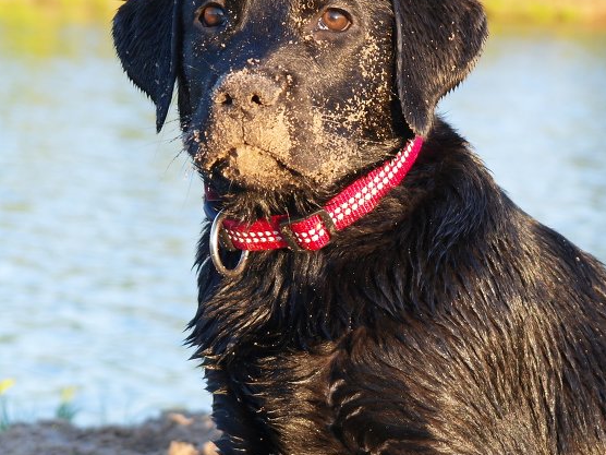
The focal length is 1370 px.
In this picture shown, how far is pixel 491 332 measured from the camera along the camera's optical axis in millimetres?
3331

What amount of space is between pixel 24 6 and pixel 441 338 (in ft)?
75.4

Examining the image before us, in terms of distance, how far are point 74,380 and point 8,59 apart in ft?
37.0

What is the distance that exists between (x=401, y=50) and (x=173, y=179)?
8.83m

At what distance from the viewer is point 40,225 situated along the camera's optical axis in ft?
33.5

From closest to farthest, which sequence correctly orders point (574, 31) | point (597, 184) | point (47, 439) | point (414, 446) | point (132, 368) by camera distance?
point (414, 446) < point (47, 439) < point (132, 368) < point (597, 184) < point (574, 31)

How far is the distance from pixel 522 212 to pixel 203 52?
37.0 inches

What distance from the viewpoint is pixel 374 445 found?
3.17 metres

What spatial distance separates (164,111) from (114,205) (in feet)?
24.2

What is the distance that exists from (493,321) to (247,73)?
84 centimetres

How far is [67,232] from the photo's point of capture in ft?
32.9

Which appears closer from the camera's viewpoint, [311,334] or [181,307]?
[311,334]

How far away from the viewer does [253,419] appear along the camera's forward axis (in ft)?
11.1

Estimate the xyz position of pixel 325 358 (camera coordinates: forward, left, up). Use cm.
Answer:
(321, -5, -31)

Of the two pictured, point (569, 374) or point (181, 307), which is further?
point (181, 307)

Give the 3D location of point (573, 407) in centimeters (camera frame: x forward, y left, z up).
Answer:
(347, -69, -46)

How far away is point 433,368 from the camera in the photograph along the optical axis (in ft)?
10.5

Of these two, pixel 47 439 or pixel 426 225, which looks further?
pixel 47 439

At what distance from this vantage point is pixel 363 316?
3.23 m

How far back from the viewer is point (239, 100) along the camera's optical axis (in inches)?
126

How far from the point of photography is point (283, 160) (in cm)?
328

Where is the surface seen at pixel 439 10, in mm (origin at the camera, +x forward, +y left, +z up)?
(3543, -353, 560)

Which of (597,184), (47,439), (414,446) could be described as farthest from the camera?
(597,184)
